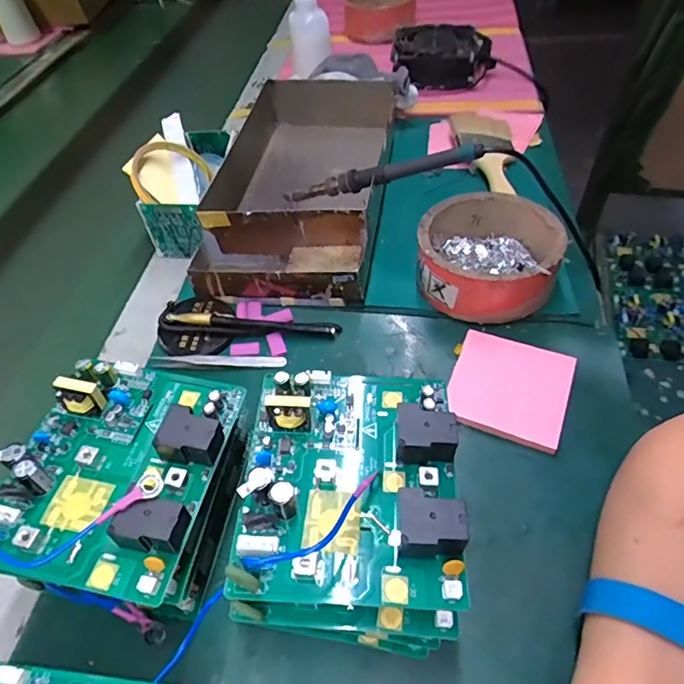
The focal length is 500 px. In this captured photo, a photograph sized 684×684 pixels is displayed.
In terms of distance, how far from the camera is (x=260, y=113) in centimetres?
60.3

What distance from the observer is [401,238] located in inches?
20.22

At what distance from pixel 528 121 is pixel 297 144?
0.28 m

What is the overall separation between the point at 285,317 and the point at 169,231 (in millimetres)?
155

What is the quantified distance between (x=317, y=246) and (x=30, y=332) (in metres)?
0.29

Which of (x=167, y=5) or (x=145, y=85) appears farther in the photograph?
(x=167, y=5)

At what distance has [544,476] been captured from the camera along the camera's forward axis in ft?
1.13

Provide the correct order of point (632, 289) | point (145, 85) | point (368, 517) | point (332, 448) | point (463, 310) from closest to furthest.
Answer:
point (368, 517) → point (332, 448) → point (463, 310) → point (145, 85) → point (632, 289)

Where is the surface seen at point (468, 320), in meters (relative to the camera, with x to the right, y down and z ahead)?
(0.110, -0.018, 0.432)

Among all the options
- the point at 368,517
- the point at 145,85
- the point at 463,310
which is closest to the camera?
the point at 368,517

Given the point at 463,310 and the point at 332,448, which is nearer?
the point at 332,448

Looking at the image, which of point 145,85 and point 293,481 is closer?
point 293,481

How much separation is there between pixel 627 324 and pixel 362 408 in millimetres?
840

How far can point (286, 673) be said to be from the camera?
28.2 centimetres

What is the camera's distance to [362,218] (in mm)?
435

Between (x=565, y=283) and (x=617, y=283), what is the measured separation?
0.69m

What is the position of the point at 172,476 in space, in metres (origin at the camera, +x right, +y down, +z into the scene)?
(-0.093, 0.074, 0.276)

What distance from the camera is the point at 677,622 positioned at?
9.33 inches

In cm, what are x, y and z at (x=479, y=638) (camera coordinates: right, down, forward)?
(7.9, 17.0, 28.7)

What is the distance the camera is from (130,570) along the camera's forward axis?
252 mm

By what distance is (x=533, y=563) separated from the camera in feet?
1.01

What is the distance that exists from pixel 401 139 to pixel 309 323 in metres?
0.32

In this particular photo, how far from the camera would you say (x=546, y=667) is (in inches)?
10.80
